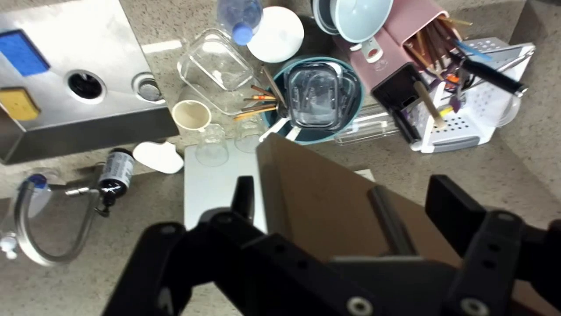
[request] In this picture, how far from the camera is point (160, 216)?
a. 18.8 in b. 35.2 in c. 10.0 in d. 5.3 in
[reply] b. 35.2 in
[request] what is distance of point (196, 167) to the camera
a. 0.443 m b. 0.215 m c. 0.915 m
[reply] c. 0.915 m
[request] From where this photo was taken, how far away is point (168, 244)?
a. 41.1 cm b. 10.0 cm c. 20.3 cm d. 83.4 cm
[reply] b. 10.0 cm
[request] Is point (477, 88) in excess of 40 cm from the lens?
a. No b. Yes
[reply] b. Yes
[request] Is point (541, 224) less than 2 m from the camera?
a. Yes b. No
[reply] a. Yes
